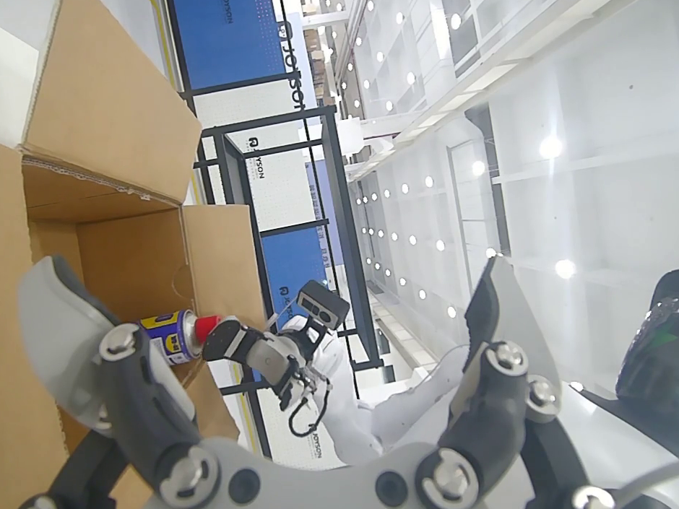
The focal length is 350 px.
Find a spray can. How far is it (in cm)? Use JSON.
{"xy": [173, 339], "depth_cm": 42.8}
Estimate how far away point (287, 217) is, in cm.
337.2
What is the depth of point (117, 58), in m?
0.263
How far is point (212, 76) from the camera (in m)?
3.201
